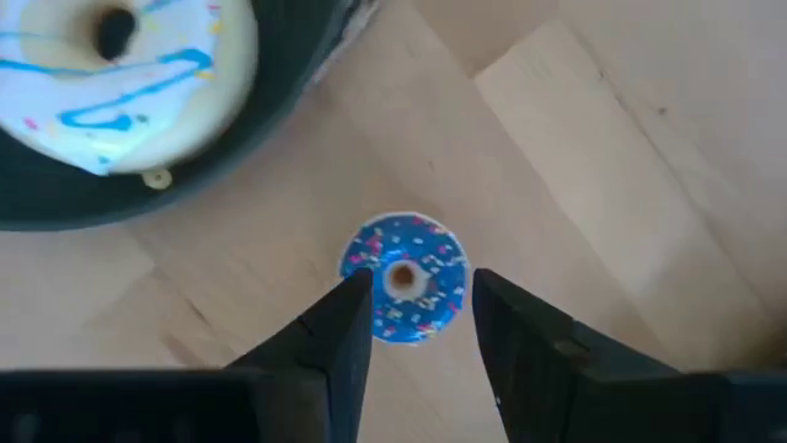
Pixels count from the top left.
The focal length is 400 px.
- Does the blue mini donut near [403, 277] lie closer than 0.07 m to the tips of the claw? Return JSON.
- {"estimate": true}
